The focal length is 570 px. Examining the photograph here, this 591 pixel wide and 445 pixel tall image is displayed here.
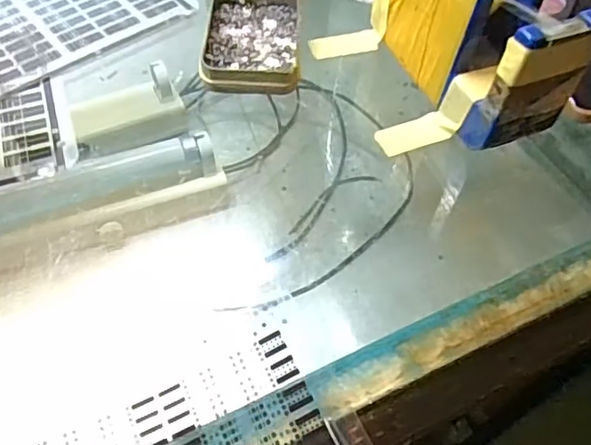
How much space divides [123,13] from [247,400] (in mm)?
286

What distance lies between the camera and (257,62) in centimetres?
35.5

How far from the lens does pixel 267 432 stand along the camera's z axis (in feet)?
0.73

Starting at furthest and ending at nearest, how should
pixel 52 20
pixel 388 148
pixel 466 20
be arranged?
pixel 52 20, pixel 388 148, pixel 466 20

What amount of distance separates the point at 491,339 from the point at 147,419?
15.8 cm

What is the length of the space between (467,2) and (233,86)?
137mm

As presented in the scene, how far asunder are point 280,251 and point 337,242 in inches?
1.95

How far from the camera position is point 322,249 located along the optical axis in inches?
19.14

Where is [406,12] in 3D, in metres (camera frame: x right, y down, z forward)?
(0.066, -0.125, 0.341)

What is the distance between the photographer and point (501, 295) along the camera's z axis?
0.921ft

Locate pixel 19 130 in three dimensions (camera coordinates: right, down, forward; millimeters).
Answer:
(-160, -53, 318)

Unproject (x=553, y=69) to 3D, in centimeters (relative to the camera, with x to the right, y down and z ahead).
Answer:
(12.5, -7.4, 28.2)

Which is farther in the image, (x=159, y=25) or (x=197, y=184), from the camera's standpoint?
(x=197, y=184)

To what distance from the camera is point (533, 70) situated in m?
0.28

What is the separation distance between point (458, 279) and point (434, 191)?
0.09 metres

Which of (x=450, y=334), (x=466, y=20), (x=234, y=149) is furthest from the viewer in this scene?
(x=234, y=149)

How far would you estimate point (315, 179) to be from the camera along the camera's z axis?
1.738 feet

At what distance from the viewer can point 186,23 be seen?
1.291 ft

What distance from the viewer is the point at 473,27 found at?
0.30 metres

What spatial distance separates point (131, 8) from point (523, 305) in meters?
0.31

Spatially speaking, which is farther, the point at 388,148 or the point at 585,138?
the point at 585,138

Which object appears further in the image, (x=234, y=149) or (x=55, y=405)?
(x=234, y=149)

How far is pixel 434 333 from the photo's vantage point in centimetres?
26.9
